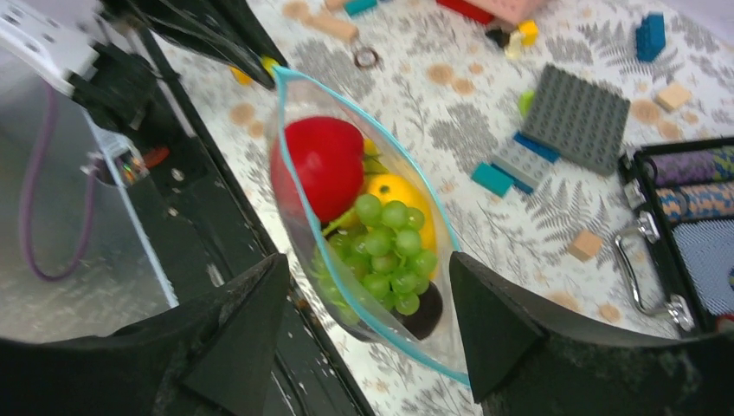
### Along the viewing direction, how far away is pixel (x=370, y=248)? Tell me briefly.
It's roughly 0.256 m from the lens.

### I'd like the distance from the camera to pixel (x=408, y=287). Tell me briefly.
The depth is 0.261 m.

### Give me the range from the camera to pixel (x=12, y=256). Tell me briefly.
Roughly 0.501 m.

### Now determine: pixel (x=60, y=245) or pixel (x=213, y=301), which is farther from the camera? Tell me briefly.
Pixel (x=60, y=245), by depth.

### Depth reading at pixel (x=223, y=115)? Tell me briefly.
The camera is 0.562 m from pixel (x=223, y=115).

